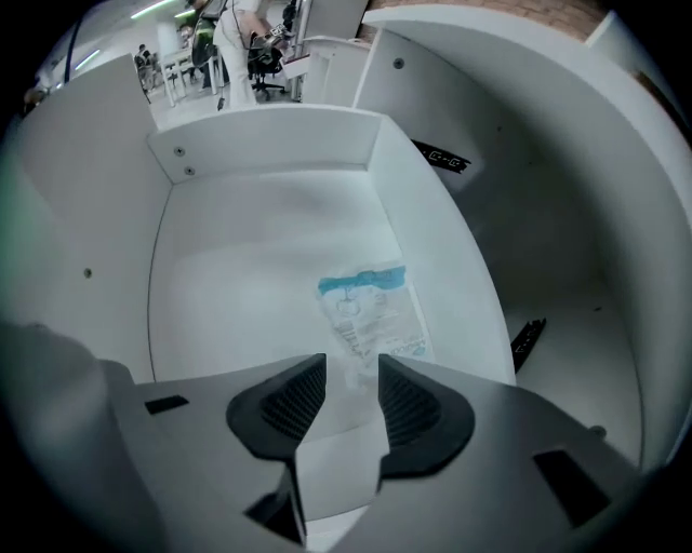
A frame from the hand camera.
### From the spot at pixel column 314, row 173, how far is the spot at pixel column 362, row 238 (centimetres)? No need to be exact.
Roughly 12 centimetres in a straight line.

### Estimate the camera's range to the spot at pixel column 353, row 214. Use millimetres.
The camera is 185 millimetres from the spot at pixel column 353, row 214.

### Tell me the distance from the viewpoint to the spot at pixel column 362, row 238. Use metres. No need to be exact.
Roughly 0.17 metres.

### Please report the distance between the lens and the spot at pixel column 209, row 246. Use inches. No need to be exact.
Roughly 6 inches from the viewpoint.

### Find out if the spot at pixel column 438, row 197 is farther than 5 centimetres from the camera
Yes

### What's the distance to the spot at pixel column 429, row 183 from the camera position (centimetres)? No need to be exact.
The depth is 13 centimetres.

